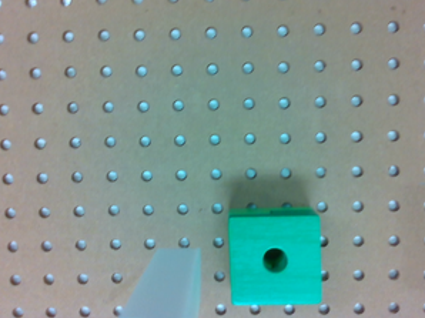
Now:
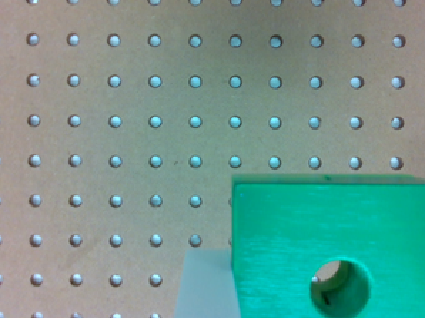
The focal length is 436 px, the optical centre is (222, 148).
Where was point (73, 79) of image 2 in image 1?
[109, 140]
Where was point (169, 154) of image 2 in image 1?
[194, 203]
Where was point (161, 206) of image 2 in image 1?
[189, 246]
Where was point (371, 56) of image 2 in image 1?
[369, 113]
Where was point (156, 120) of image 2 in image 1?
[181, 173]
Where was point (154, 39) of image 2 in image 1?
[178, 104]
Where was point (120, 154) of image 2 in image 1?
[152, 204]
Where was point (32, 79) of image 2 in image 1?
[73, 141]
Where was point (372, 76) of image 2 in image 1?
[370, 131]
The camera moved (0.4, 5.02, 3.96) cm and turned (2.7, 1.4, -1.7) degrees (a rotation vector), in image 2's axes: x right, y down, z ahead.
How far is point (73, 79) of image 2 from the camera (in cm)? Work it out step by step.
Match in image 1: (109, 140)
Lens distortion: small
Without the rotation = (109, 140) rotated by (-2.7, -1.4, 1.7) degrees = (98, 157)
Disparity in y = 157 - 79 = 78 px
Pixels from centre = 157 - 148 = 9 px
Depth = (focal length · move down - pixels from centre · move ahead) / disparity = (436 · 5.02 - 9 · 3.96) / 78 = (2188.72 - 35.64) / 78 = 2153.08 / 78 = 27.6 cm
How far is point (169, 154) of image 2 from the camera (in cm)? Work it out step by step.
Match in image 1: (194, 203)
Lens distortion: small
Without the rotation = (194, 203) rotated by (-2.7, -1.4, 1.7) degrees = (181, 223)
Disparity in y = 223 - 154 = 69 px
Pixels from centre = 223 - 148 = 75 px
Depth = (focal length · move down - pixels from centre · move ahead) / disparity = (436 · 5.02 - 75 · 3.96) / 69 = (2188.72 - 297) / 69 = 1891.72 / 69 = 27.4 cm
